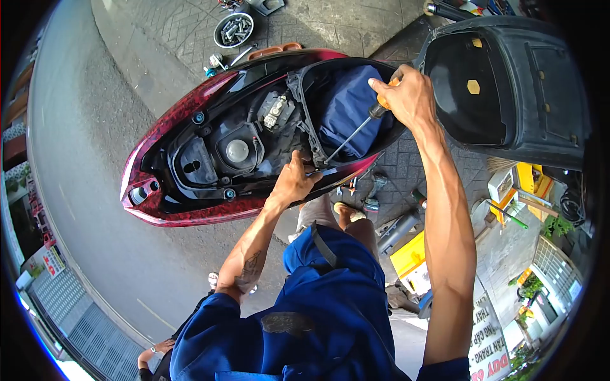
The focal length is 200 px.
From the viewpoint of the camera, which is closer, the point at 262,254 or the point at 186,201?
the point at 262,254

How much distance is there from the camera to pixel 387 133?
55.9cm

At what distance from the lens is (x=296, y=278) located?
40.8 centimetres

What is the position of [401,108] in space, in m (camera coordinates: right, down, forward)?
(0.149, -0.111, 0.243)

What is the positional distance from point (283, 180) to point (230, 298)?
256mm

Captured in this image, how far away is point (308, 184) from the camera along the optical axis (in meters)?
0.394

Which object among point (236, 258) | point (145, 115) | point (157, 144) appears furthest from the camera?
point (145, 115)

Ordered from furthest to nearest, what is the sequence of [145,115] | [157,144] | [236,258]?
[145,115] → [157,144] → [236,258]

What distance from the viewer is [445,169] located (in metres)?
0.216

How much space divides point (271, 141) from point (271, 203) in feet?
0.641

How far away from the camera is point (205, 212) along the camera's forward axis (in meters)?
0.430

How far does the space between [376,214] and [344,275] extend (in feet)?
3.618

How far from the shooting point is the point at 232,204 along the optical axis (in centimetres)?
44.8

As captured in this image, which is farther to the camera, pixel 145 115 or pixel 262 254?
pixel 145 115

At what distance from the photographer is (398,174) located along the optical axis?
4.065ft

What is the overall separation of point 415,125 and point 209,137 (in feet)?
1.489

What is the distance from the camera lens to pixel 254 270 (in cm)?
37.7

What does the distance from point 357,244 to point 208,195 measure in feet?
1.369

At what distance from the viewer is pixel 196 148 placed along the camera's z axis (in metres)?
0.437

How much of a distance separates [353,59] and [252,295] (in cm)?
210.9

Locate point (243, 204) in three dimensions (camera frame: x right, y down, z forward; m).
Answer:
(-0.132, 0.048, 0.454)

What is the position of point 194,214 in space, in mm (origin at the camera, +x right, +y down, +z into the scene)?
(-253, 73, 423)
